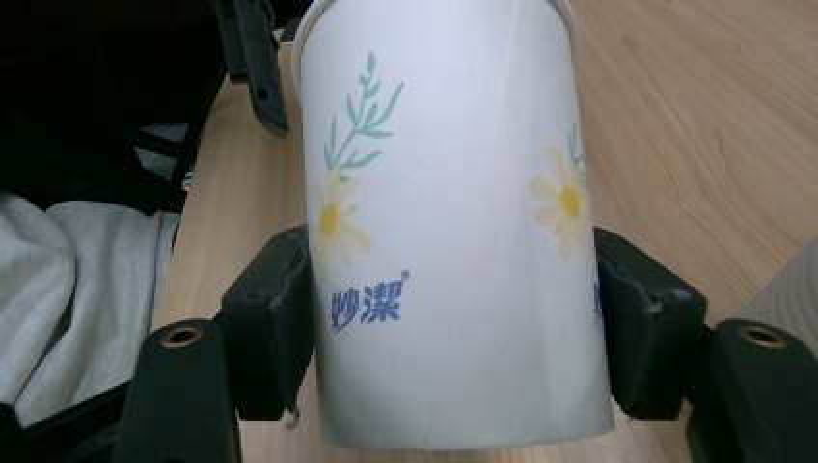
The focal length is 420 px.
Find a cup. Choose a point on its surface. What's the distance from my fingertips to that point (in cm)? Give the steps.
Where the fingertips would meet: pixel (441, 255), depth ≈ 11.2 cm
Cup: pixel (454, 222), depth ≈ 6.5 cm
Ahead = object depth − fingertip depth = 6.5 − 11.2 = -4.7 cm
Right of the fingertips ≈ -0.2 cm
Down from the fingertips ≈ -0.8 cm
Total distance = √(ahead² + right² + down²) = √((-4.7)² + (-0.2)² + (-0.8)²) = 4.8 cm
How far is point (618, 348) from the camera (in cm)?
7.5
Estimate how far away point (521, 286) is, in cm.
6.5
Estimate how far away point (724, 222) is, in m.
0.216
